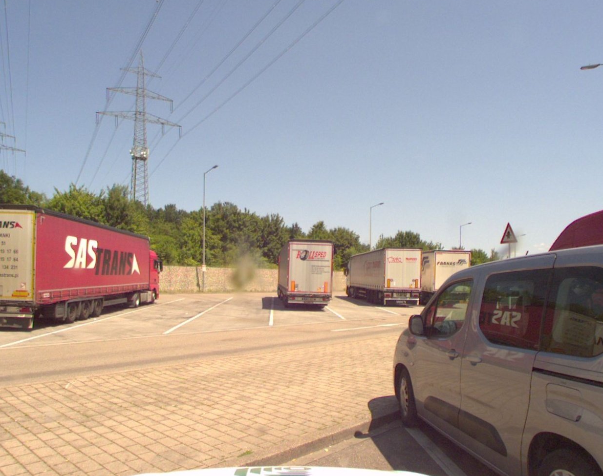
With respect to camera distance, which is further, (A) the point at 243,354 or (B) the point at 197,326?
(B) the point at 197,326

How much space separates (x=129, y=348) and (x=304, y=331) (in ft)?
21.2

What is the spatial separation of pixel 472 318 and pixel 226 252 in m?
52.9

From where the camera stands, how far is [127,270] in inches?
928

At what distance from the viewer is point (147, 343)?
40.3ft

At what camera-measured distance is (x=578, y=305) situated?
9.74 ft

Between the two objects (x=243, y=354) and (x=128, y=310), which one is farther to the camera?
(x=128, y=310)

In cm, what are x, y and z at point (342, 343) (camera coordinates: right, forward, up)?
(91, 1120, -250)

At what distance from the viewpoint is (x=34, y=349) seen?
11026 millimetres

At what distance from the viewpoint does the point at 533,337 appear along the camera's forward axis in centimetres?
297

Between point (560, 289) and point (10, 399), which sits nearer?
point (560, 289)

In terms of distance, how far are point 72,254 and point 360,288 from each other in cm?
2839

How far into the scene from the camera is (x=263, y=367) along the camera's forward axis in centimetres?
793

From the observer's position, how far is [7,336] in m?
13.4

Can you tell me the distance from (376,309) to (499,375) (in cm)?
2703

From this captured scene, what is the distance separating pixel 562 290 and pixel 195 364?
640 cm

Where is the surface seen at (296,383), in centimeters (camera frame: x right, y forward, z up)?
(-11, 674, -209)

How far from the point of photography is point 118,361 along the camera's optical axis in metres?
9.09

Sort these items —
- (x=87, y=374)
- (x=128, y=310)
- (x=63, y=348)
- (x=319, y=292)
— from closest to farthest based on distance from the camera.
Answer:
(x=87, y=374)
(x=63, y=348)
(x=128, y=310)
(x=319, y=292)

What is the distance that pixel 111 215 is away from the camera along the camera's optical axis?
43752mm

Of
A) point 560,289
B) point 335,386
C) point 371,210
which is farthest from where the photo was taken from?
point 371,210

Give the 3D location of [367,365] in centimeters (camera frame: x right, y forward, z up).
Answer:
(113, 836, -224)

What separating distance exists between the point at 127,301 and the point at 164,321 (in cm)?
738
